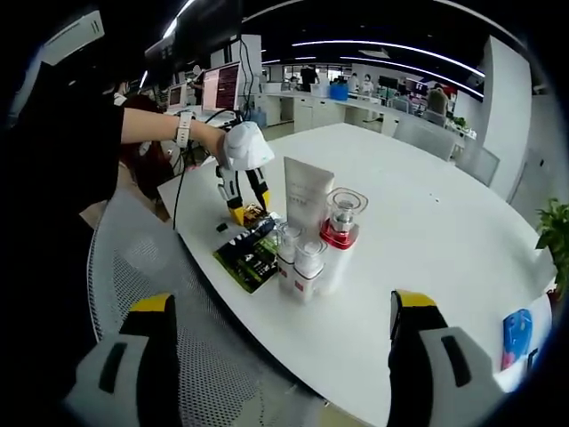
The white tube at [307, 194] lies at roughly 194 mm from the camera.
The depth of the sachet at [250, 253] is 323 mm.
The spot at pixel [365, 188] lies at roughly 488 mm from the camera.
